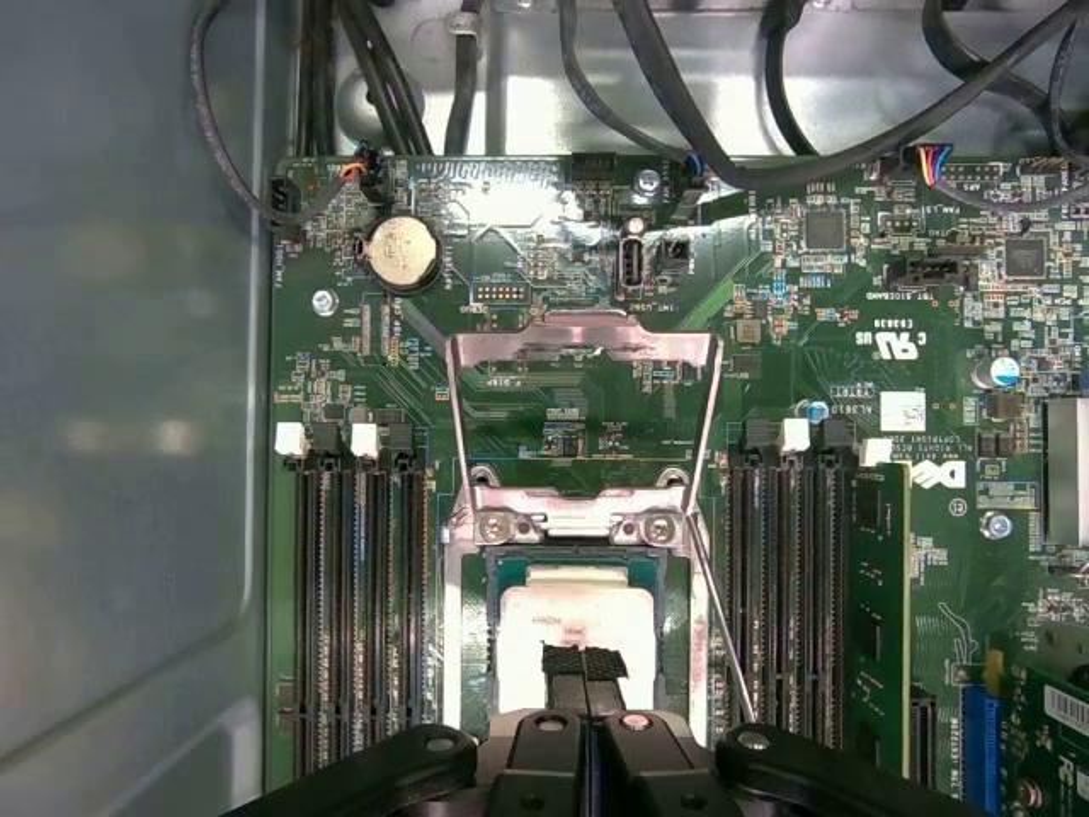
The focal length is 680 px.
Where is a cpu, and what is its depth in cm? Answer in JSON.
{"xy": [577, 618], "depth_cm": 18.2}
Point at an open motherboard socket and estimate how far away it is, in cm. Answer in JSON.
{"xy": [468, 632], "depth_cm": 19.5}
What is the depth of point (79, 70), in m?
0.122
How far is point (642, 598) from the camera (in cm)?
18.8
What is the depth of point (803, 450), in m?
0.189
